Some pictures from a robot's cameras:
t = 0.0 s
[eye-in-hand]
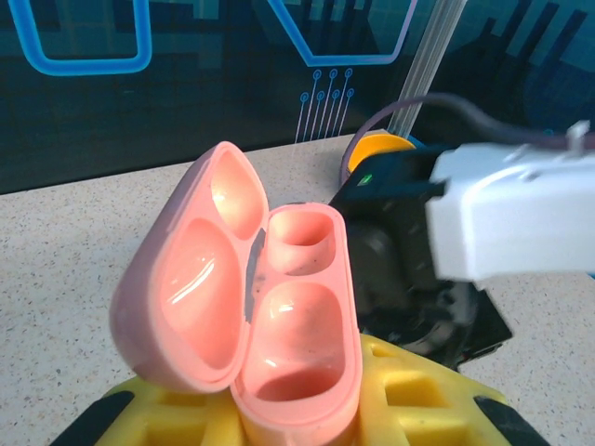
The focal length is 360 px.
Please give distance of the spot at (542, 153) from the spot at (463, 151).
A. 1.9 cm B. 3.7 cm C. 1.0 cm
B

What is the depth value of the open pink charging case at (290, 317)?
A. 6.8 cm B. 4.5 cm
A

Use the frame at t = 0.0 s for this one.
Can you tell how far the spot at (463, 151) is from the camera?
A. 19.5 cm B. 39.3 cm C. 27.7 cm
A

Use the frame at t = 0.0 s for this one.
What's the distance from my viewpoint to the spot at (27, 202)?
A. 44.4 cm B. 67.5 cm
A

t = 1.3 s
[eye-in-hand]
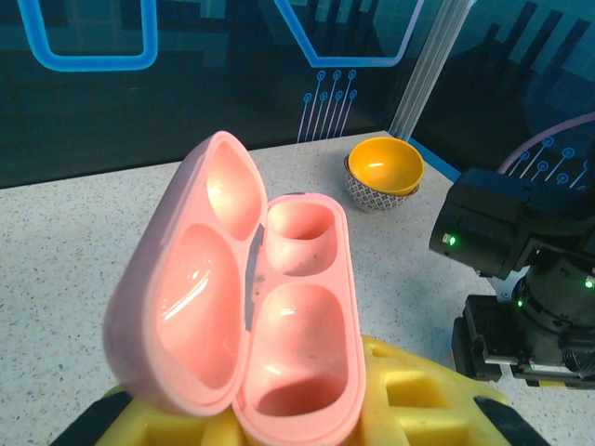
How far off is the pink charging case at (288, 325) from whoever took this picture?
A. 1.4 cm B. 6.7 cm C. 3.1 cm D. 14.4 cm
B

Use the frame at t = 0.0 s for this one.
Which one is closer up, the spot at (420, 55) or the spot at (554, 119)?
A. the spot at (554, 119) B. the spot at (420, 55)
A

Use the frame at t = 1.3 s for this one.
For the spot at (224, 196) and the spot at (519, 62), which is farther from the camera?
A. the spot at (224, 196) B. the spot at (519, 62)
B

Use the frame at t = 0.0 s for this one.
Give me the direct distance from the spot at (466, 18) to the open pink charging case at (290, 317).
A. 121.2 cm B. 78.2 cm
B

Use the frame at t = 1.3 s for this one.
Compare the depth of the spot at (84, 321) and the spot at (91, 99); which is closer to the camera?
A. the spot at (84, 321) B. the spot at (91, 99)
A

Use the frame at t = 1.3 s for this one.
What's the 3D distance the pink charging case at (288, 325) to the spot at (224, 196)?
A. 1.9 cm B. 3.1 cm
B

